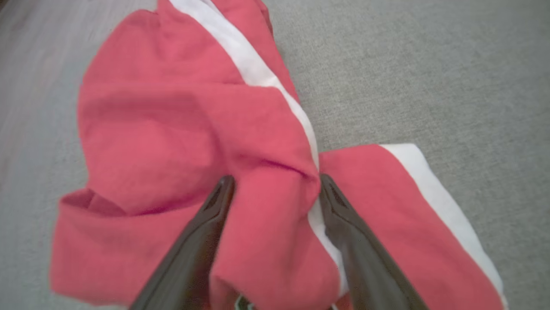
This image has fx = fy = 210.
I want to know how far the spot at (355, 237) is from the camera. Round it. It's about 3 inches away.
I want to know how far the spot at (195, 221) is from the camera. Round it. It's about 3 inches away.
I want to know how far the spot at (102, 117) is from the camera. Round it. It's about 4 inches away.
